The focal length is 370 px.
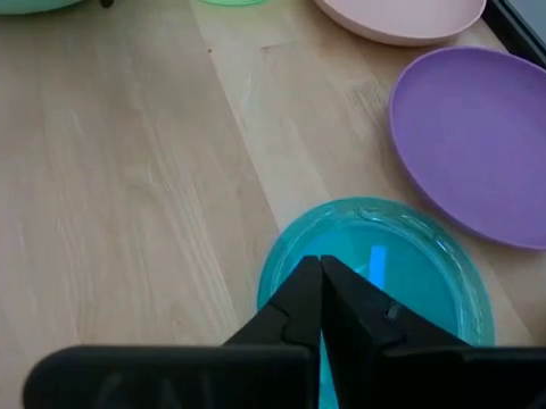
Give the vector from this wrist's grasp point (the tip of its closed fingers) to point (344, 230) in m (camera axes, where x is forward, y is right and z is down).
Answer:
(0.160, 0.039, 0.000)

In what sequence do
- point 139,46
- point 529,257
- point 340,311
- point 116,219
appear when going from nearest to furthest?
point 340,311 < point 116,219 < point 529,257 < point 139,46

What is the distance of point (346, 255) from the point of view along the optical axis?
0.262 metres

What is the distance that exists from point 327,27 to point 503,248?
25.6cm

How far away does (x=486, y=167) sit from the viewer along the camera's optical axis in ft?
1.004

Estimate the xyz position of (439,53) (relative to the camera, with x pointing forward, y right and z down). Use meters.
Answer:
(0.328, 0.151, -0.136)

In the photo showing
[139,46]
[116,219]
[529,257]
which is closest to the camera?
[116,219]

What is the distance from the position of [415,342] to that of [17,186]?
28.2 cm

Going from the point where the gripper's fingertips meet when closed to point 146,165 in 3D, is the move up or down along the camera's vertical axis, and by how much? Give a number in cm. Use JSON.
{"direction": "up", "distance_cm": 4.8}

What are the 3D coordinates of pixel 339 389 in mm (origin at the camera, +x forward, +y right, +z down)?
(83, 15, 42)

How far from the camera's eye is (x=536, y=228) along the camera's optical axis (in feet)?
0.906

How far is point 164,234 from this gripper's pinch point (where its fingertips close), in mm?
170

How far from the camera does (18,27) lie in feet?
1.031

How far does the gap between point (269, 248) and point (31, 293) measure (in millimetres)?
151

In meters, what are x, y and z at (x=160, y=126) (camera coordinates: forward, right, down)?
(0.290, -0.087, -0.061)

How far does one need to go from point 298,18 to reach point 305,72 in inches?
2.72

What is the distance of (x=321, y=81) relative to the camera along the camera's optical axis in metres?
0.331

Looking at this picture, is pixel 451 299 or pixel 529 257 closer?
pixel 451 299

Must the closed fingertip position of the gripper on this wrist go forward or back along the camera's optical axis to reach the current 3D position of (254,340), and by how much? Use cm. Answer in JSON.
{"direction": "back", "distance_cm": 4.9}

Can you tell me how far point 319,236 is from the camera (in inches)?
10.42

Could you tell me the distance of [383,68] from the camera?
0.347 m

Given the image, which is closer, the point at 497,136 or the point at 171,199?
the point at 171,199

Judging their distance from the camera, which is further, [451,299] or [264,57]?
[264,57]

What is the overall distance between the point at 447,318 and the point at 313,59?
0.245 metres

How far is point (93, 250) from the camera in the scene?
24.4cm

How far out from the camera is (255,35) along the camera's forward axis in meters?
0.344

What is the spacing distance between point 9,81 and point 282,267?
0.257 m
